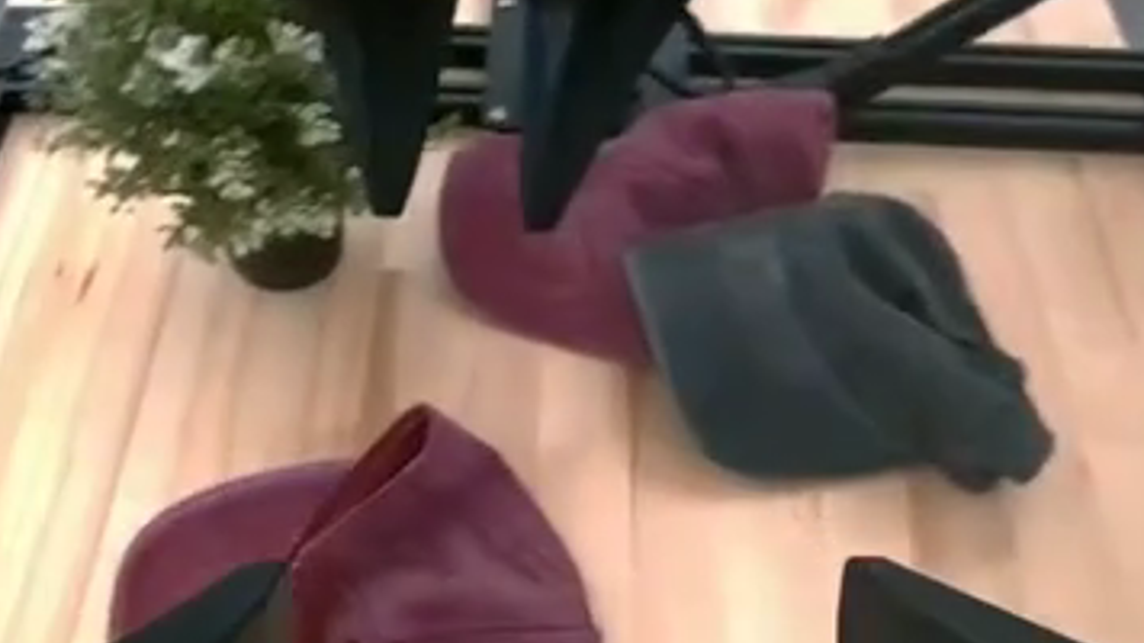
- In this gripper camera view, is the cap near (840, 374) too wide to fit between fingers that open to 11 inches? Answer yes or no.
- No.
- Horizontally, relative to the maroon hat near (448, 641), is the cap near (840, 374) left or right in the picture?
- Right.
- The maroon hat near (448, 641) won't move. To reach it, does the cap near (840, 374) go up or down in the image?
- Down.
